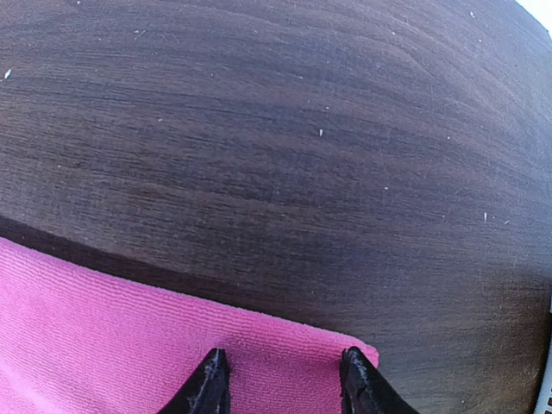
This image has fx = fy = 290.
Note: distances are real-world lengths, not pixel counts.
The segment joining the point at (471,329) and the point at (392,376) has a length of 0.055 metres.
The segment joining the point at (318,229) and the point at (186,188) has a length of 0.053 metres.
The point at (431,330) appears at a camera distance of 0.118 metres.
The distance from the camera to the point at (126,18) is 0.110 metres.
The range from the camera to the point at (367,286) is 0.114 metres.
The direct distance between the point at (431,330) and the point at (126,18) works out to 0.212 metres.
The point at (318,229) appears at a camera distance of 0.113 metres.
